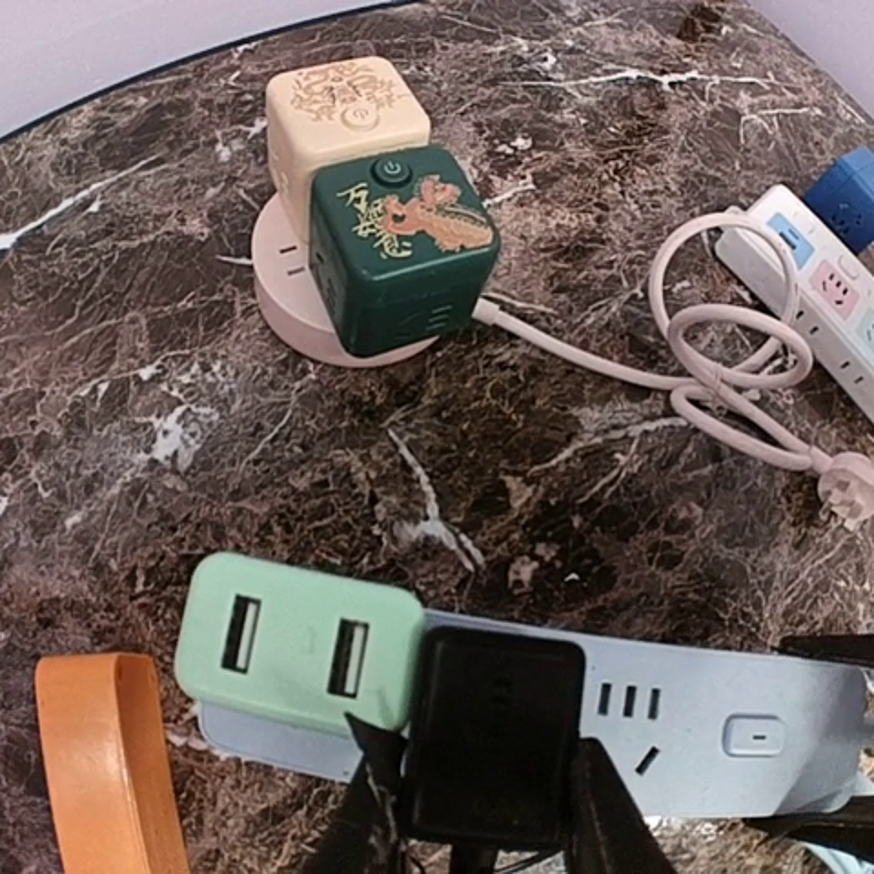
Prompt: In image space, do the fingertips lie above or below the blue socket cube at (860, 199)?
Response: below

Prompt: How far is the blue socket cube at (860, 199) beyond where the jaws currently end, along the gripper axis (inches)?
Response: 13.0

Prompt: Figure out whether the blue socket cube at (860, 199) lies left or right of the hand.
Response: right

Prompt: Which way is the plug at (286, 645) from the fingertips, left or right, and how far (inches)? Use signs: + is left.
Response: 1.3

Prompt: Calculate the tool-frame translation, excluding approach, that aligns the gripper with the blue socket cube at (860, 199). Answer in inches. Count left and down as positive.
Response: -9.9, -3.7

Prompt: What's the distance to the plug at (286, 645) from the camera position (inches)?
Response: 3.5

